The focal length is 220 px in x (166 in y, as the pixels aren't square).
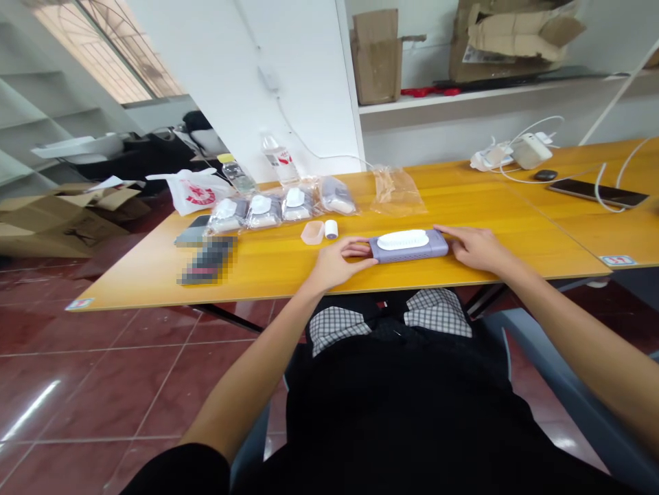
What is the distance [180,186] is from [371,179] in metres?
0.58

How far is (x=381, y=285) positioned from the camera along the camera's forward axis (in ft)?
1.36

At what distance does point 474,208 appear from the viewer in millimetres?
486

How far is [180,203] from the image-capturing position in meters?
0.73

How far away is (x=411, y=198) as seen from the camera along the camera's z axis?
1.743 feet

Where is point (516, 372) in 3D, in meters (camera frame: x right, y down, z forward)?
(0.393, 0.349, 0.420)

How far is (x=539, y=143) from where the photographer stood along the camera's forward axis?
1.715ft

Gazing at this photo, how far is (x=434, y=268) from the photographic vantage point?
39.1 centimetres

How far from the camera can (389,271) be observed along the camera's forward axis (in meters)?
0.41

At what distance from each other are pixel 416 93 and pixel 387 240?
0.61 meters

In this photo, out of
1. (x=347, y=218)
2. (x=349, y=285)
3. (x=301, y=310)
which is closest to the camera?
(x=301, y=310)

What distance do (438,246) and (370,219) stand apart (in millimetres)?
202

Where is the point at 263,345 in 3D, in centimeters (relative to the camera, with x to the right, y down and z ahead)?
(-9.0, 18.0, 32.2)

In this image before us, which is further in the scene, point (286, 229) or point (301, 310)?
point (286, 229)

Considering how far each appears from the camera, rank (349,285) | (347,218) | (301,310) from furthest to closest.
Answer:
(347,218) → (349,285) → (301,310)

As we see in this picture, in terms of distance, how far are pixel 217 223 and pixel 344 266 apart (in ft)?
1.27

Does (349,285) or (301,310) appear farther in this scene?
(349,285)

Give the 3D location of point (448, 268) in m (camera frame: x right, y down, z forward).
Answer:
(0.221, 0.051, 0.383)

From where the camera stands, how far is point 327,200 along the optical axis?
0.54 meters

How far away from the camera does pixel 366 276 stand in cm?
42.2

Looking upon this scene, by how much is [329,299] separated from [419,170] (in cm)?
60.3

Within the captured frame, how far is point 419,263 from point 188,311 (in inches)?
61.71
